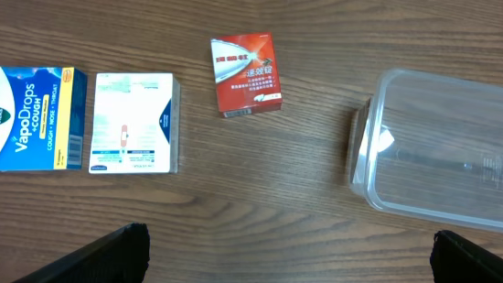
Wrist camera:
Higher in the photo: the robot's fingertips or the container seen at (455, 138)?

the container seen at (455, 138)

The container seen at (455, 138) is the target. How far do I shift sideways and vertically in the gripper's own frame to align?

right by 212 mm, then down by 96 mm

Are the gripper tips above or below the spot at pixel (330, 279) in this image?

above

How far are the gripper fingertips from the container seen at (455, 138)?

353 mm

